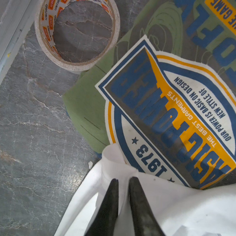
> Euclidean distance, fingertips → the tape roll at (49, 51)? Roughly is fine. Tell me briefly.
Around 145 millimetres to the tape roll at (49, 51).
